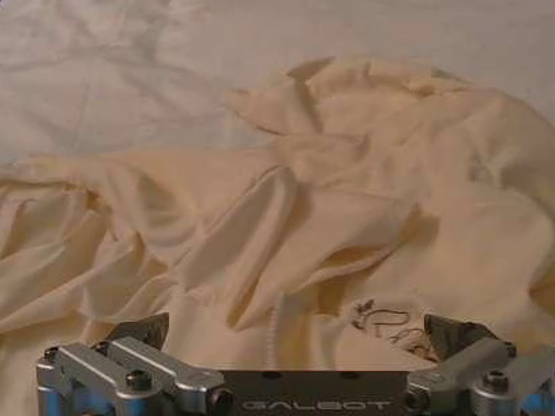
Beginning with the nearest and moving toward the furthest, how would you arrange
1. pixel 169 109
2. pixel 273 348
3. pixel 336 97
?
pixel 273 348 → pixel 336 97 → pixel 169 109

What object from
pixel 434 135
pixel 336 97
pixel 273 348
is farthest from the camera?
pixel 336 97

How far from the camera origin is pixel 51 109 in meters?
0.716

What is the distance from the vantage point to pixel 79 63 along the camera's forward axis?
0.783 metres

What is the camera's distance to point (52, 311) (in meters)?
0.413

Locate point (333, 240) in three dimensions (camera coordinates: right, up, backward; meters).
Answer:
(0.039, -0.023, -0.372)

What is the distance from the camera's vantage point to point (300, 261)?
370 millimetres

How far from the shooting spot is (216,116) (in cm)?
61.3

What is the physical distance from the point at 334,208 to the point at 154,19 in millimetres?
610

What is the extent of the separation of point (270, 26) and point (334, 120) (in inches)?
10.68

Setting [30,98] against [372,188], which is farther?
[30,98]

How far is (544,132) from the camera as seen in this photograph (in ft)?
1.206

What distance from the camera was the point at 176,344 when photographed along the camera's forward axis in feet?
1.231

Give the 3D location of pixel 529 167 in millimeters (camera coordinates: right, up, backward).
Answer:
(170, 28, -360)

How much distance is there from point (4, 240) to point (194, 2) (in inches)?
21.91

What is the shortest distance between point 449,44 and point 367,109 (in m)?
0.135

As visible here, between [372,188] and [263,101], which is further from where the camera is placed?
[263,101]

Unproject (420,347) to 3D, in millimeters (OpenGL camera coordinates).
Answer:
(83, -81, -312)

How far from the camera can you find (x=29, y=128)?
0.697 meters

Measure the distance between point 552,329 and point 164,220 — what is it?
303 mm

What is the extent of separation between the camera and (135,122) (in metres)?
0.656

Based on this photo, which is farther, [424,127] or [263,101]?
[263,101]

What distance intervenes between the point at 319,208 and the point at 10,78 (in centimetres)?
63.7
